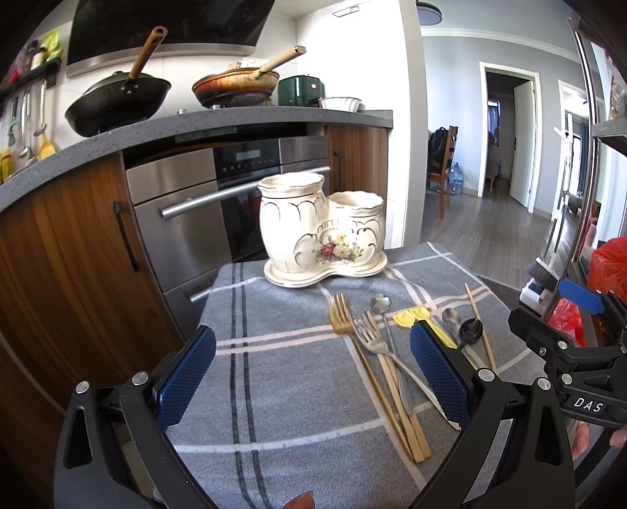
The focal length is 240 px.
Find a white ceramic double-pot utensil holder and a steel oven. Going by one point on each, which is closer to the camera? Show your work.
White ceramic double-pot utensil holder: at (314, 235), depth ≈ 29.4 cm
Steel oven: at (196, 202), depth ≈ 43.9 cm
Comparison: 29.4 < 43.9
Closer to the camera: white ceramic double-pot utensil holder
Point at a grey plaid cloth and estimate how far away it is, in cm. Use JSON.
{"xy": [284, 417], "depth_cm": 17.7}
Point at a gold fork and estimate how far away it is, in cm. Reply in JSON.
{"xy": [338, 310], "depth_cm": 29.8}
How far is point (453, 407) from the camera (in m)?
0.06
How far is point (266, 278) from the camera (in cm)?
35.7
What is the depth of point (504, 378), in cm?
17.3
